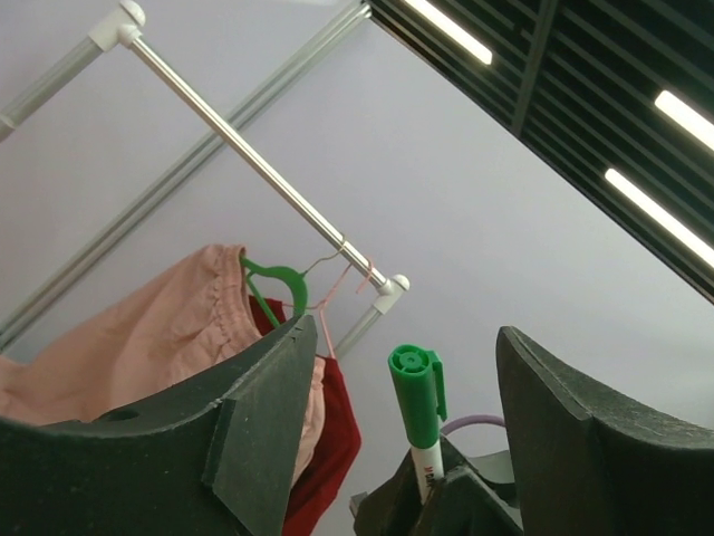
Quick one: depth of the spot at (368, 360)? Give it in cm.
Approx. 83.3 cm.

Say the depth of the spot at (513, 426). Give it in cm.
Approx. 11.3 cm.

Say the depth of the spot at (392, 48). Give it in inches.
Approx. 37.7 in.

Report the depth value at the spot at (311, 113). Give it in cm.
Approx. 95.6 cm.

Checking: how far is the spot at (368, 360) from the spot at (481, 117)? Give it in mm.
Approx. 494 mm.

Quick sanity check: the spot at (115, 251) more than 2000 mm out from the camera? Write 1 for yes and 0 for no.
0

